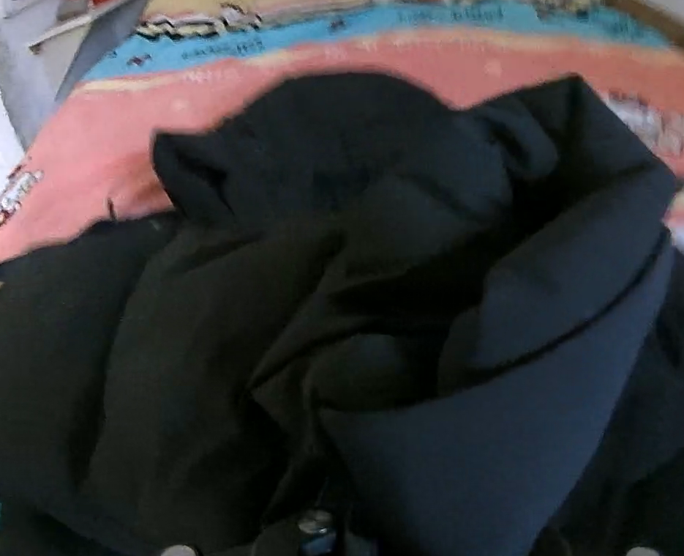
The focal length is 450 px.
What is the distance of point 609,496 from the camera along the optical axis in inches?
6.91

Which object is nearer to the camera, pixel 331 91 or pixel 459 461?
pixel 459 461

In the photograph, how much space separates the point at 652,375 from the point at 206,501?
0.235 m

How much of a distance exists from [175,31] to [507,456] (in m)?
1.298

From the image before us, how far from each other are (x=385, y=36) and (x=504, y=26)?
300 mm

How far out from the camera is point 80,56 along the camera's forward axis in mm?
1068

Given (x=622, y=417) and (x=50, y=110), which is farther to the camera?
(x=50, y=110)

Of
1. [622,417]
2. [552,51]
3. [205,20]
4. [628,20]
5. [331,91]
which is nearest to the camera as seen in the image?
[622,417]

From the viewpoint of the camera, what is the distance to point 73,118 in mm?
745

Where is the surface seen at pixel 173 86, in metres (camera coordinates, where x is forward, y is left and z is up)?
(0.761, 0.330, 0.362)

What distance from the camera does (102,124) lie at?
69.1 cm

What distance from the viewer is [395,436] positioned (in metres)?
0.065

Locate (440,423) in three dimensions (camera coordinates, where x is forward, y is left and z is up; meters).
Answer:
(0.064, -0.015, -0.022)

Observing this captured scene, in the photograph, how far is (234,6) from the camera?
1.140 meters

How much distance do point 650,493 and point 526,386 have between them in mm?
191

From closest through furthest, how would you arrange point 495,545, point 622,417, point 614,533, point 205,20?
1. point 495,545
2. point 614,533
3. point 622,417
4. point 205,20

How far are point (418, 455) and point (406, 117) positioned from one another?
1.351 feet

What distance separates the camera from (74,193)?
51.4 cm

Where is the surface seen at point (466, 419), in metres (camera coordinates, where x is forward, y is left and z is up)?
(0.064, -0.018, -0.021)

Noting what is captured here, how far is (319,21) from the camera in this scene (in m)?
0.956

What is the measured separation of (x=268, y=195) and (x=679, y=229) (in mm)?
402

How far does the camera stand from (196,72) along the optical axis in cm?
80.2
